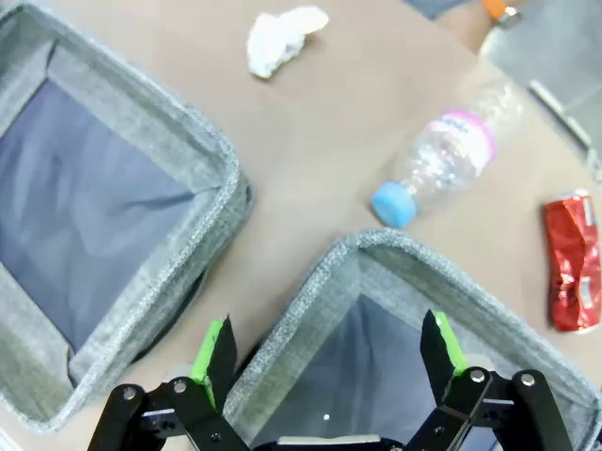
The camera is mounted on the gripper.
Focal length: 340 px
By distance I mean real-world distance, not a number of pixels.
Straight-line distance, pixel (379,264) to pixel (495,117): 15.0 cm.
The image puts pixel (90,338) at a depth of 21.9 cm.
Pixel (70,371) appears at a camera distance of 20.9 cm.
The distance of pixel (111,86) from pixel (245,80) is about 11.5 cm.
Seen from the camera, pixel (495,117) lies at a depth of 23.2 cm.
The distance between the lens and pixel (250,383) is 15.3 cm.
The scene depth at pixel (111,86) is 24.0 cm.
